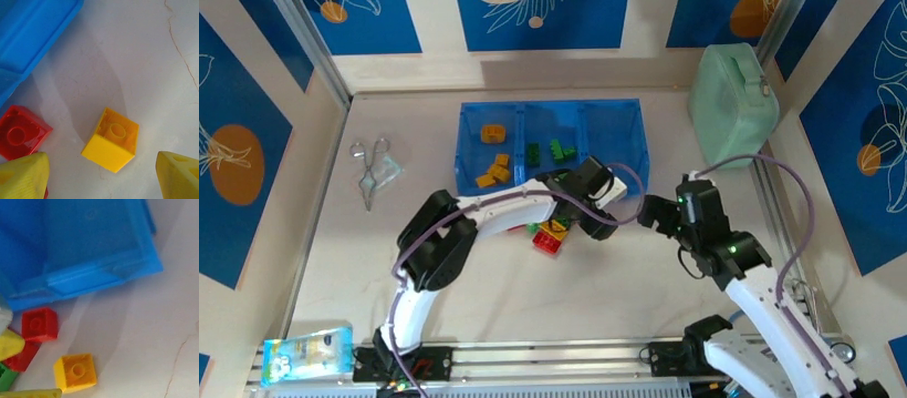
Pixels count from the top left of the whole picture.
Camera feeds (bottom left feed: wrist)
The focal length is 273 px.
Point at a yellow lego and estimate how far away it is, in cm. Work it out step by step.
Pixel: (75, 372)
Edges: (54, 376), (95, 369)
Span in the image = √((95 - 54)² + (376 - 369)²) = 42 px
True span ≈ 3.9 cm
Depth = focal length · true span / span in the image = 273 · 3.9 / 42 = 25.4 cm
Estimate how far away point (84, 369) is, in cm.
26.5
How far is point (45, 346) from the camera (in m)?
0.301
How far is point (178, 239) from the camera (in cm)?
29.3
